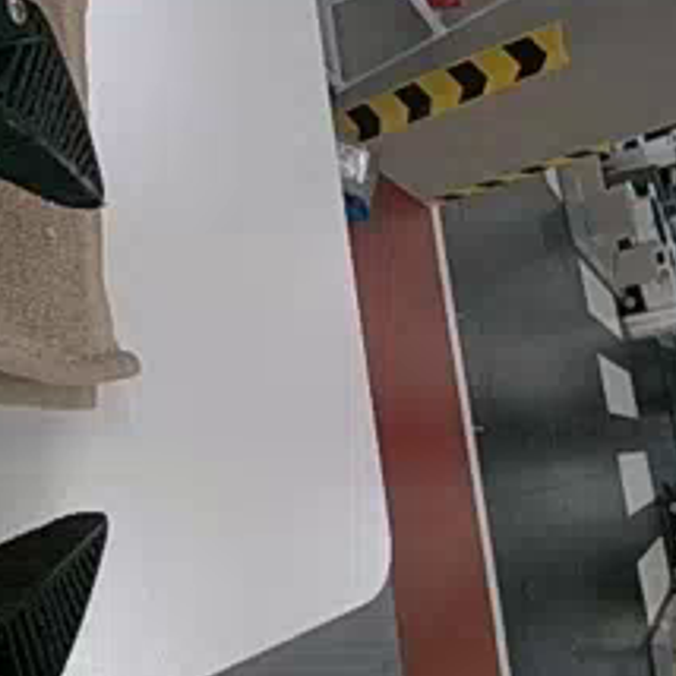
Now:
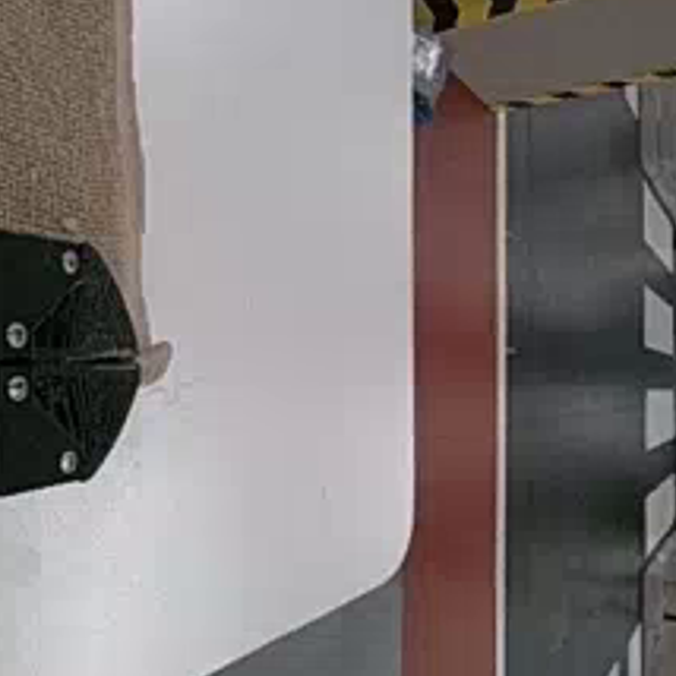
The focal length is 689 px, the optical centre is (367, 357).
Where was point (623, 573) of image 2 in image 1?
[630, 646]
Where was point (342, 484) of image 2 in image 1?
[319, 516]
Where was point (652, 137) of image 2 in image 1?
[578, 216]
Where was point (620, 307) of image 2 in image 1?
[578, 378]
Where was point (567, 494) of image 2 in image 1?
[558, 569]
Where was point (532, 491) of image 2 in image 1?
[522, 569]
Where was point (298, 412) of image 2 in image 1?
[269, 446]
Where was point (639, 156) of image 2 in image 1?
[570, 235]
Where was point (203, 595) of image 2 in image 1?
[198, 616]
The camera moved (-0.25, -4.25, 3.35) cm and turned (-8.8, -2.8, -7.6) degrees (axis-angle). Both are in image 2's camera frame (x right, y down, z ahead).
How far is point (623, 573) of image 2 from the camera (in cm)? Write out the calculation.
Match in image 1: (630, 646)
Lens distortion: small
Corrected for the turn = (630, 646) rotated by (8.8, 2.8, 7.6) degrees = (621, 565)
Disparity in y = 565 - 573 = -8 px, too small to triangulate
Estimated depth ≈ 512.0 cm
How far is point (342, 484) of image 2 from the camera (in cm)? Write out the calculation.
Match in image 1: (319, 516)
Lens distortion: small
Corrected for the turn = (319, 516) rotated by (8.8, 2.8, 7.6) degrees = (340, 402)
Disparity in y = 402 - 484 = -82 px
Pixels from centre = 402 - 357 = 45 px
Depth = (focal length · move down - pixels from centre · move ahead) / disparity = (689 · (-4.25) - 45 · 3.35) / (-82) = (-2928.25 - 150.75) / (-82) = -3079 / (-82) = 37.5 cm
